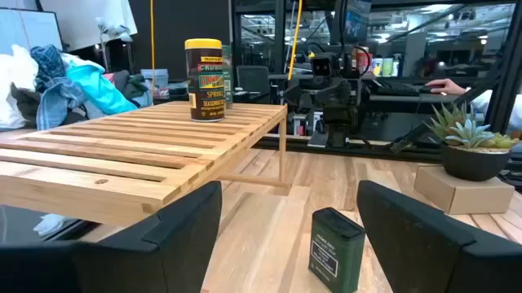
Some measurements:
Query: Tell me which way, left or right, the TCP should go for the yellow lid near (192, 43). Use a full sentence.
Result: In this image, the yellow lid near (192, 43) sits on the gripper's left.
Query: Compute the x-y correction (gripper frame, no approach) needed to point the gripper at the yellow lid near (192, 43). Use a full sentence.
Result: Move the gripper 10.1 centimetres to the left and 6.9 centimetres up.
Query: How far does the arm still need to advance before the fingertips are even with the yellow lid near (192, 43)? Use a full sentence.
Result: The axial distance from the jaws to the yellow lid near (192, 43) is 26.5 centimetres.
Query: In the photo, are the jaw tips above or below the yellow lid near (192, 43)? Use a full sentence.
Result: The jaw tips appear below the yellow lid near (192, 43) in the photo.
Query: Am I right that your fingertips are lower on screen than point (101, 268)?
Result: No.
